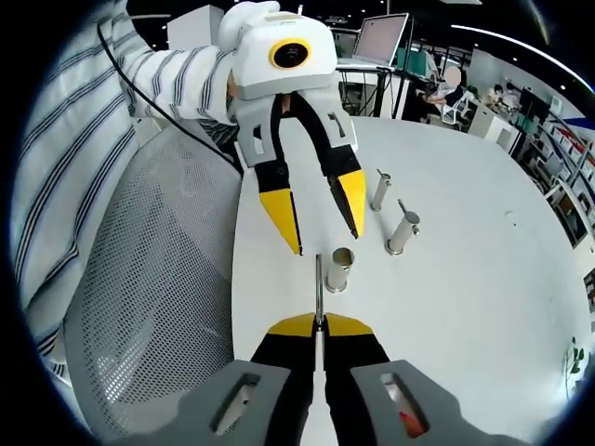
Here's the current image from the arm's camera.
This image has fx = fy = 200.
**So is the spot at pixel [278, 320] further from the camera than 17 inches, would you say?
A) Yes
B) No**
B

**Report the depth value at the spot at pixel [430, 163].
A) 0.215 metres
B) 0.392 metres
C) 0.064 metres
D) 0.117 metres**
B

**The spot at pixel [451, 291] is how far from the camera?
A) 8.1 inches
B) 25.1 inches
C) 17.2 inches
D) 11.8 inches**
A

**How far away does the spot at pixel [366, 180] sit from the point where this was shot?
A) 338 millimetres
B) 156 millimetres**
A

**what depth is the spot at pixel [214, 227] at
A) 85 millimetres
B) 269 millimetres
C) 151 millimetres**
B

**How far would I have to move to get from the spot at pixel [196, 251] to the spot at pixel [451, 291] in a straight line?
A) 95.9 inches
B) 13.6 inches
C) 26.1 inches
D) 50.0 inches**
B

